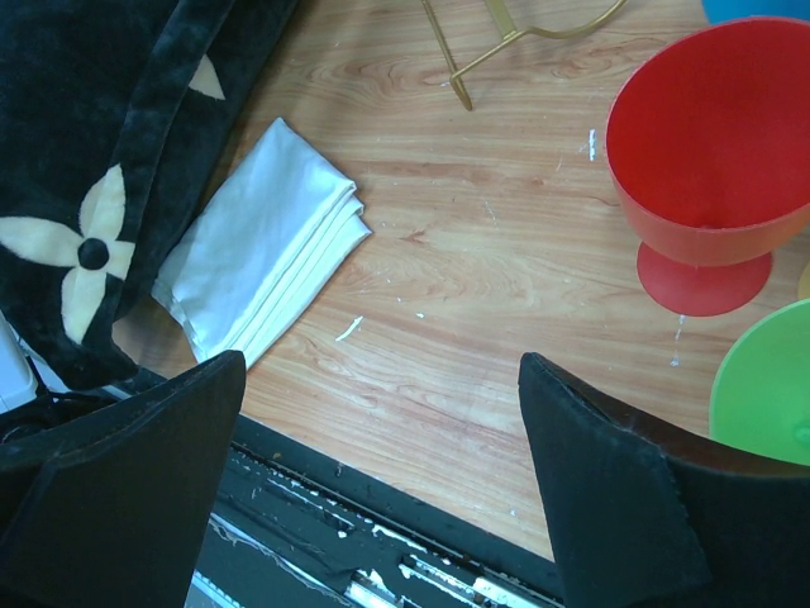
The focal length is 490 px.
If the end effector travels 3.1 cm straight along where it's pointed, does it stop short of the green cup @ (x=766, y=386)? no
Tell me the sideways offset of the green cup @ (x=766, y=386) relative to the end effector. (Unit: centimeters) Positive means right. 15.3
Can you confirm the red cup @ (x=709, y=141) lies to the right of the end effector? yes
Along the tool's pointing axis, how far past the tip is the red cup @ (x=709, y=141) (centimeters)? 12.6
